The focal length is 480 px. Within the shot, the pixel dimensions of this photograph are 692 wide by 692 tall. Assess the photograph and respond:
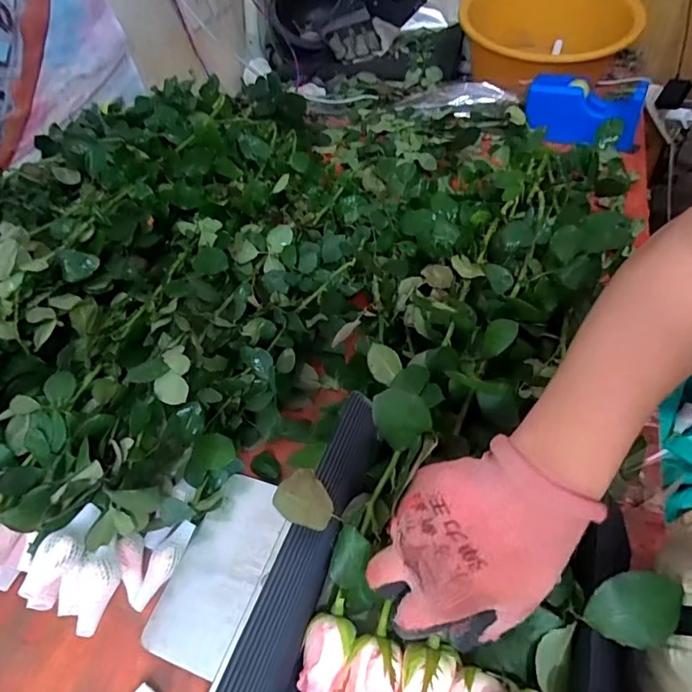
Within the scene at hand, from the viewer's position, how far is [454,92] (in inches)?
43.36

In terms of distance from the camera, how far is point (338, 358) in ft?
2.107

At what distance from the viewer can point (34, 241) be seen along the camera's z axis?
616mm

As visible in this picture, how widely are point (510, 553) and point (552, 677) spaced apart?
0.312 ft

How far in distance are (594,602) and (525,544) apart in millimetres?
74

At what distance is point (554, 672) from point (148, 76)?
115.5 centimetres

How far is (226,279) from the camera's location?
0.637 meters

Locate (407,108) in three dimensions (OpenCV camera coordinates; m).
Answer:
(0.140, -0.540, 1.094)

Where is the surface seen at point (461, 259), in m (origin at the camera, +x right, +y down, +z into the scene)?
(0.122, -0.091, 0.507)

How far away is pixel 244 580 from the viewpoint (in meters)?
0.453

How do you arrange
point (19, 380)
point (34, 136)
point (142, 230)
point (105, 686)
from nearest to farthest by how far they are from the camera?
point (105, 686)
point (19, 380)
point (142, 230)
point (34, 136)

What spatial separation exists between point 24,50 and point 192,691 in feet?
3.023

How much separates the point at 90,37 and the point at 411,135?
0.629 m

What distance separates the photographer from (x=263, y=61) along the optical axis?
1.288 metres

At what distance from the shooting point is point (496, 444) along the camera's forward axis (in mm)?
276

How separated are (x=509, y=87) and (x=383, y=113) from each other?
0.272 metres

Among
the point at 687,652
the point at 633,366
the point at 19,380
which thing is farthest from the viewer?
the point at 19,380

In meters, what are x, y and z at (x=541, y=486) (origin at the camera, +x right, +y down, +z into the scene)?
(0.099, 0.071, 0.245)

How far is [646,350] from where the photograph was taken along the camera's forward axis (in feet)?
0.976

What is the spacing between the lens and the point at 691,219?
31.4 cm

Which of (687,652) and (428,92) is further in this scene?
(428,92)

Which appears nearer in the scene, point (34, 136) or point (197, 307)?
point (197, 307)

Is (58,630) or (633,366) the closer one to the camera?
(633,366)
